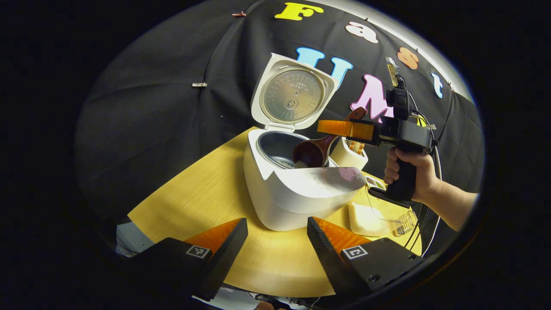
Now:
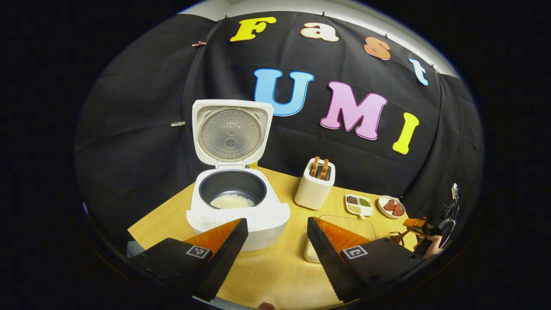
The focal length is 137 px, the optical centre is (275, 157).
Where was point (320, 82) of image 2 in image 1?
[356, 72]
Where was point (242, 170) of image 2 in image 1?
[293, 134]
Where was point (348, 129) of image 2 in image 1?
[372, 117]
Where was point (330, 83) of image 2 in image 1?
[365, 75]
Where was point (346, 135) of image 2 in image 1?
[370, 123]
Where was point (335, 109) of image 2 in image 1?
[365, 98]
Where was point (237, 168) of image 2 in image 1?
[288, 131]
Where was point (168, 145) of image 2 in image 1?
[184, 107]
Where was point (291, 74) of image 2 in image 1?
[333, 59]
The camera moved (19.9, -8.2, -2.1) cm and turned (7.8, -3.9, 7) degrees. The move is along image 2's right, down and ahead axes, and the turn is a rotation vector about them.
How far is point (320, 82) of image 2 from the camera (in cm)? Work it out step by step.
Match in image 1: (356, 72)
Lens distortion: too large to triangulate
Depth ~ 59.0 cm
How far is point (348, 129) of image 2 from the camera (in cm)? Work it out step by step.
Match in image 1: (372, 117)
Lens distortion: too large to triangulate
Depth ~ 65.0 cm
